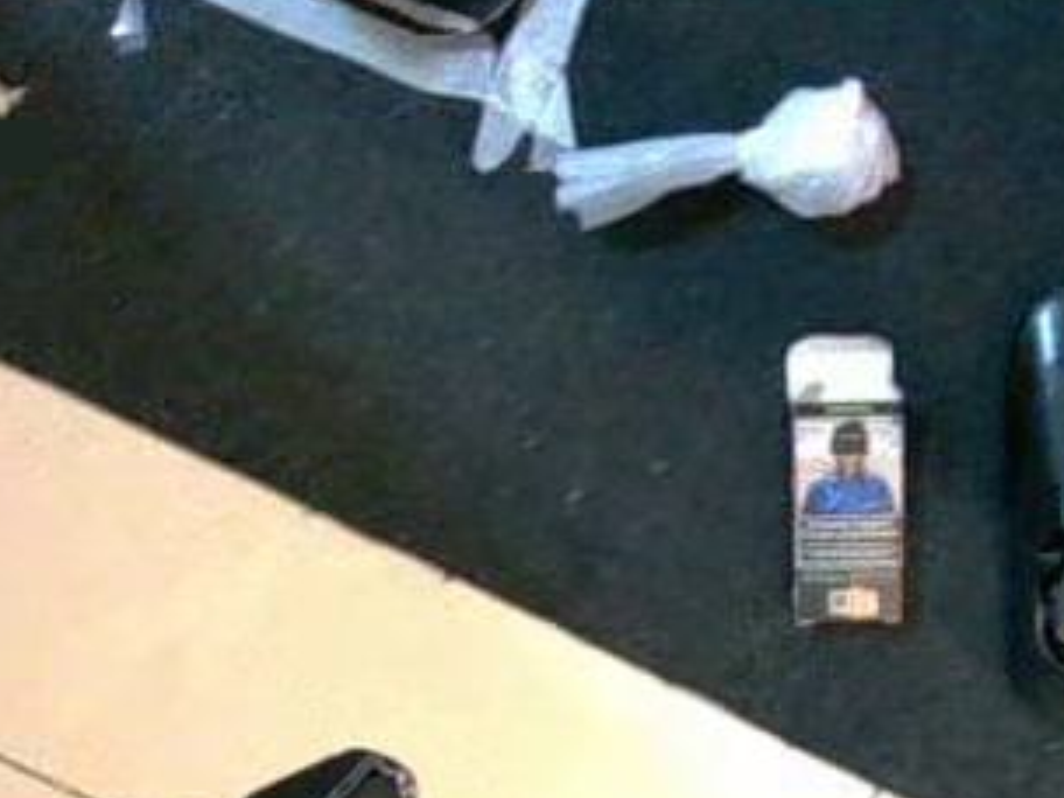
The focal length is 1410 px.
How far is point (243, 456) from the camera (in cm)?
63.5
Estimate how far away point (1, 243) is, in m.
0.623
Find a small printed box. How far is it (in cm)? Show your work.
Position in the image: (845, 397)
Endpoints: (844, 336), (852, 620)
Span in the image = √((852 - 844)² + (620 - 336)²) = 284 px
True span ≈ 12.2 cm
Depth = focal length · true span / span in the image = 1410 · 12.2 / 284 = 60.6 cm
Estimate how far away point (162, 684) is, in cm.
66.0
